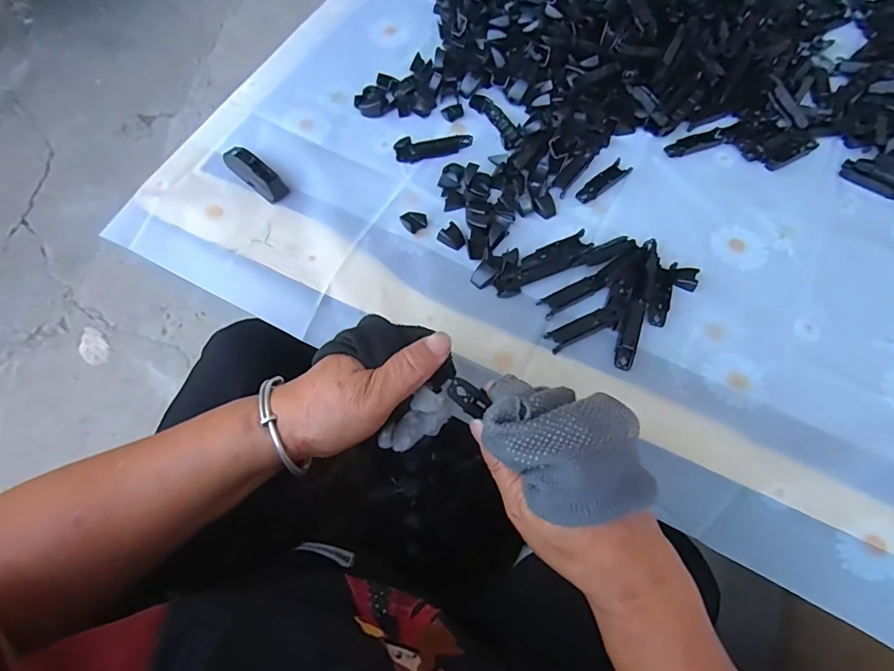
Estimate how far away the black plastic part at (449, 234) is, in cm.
43.4
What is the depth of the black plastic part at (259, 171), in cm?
45.3
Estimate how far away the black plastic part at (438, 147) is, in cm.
47.5
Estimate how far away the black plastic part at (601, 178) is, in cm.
46.8
